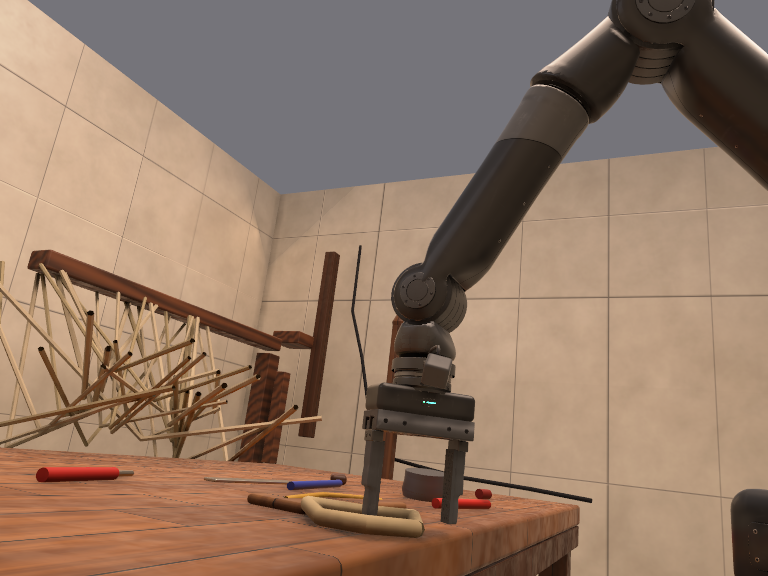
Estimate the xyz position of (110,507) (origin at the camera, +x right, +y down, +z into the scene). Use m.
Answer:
(-0.242, 0.195, 0.508)

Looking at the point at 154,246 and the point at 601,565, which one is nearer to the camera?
the point at 601,565

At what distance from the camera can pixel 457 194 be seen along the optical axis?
120.73 inches

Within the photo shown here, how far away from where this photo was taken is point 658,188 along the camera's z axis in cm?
263.1

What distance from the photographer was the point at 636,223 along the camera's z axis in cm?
262.5

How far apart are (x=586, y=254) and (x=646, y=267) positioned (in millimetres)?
264

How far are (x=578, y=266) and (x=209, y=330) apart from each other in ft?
5.484

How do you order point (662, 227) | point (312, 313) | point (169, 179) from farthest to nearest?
point (312, 313)
point (169, 179)
point (662, 227)

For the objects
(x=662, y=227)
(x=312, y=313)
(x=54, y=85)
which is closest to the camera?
(x=54, y=85)

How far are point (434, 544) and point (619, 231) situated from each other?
2388 millimetres

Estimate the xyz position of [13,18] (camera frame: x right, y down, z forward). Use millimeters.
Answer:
(-1367, -994, 2116)

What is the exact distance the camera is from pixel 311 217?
11.291ft

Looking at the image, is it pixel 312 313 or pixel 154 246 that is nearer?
pixel 154 246

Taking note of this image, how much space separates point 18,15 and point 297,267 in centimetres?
174.8

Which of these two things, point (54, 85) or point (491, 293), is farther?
point (491, 293)

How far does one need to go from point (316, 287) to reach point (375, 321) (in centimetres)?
44.7

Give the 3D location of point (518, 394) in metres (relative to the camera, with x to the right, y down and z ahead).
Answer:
(0.614, 0.486, 2.617)

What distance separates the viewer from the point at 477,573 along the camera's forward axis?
26.89 inches

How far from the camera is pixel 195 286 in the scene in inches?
115.05

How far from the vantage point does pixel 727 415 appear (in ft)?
7.397

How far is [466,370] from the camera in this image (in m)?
2.754

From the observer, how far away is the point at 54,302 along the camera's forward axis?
2238 mm

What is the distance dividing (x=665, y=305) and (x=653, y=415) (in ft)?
1.554
